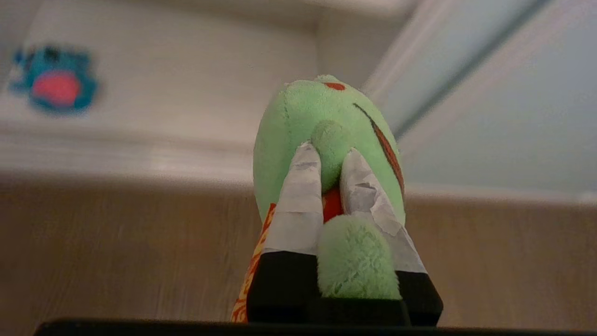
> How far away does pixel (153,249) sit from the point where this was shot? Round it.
71 cm
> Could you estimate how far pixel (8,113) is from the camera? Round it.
67 cm
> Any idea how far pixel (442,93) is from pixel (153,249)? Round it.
72 cm
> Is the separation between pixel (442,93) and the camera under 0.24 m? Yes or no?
no
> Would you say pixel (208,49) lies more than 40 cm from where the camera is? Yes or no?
yes
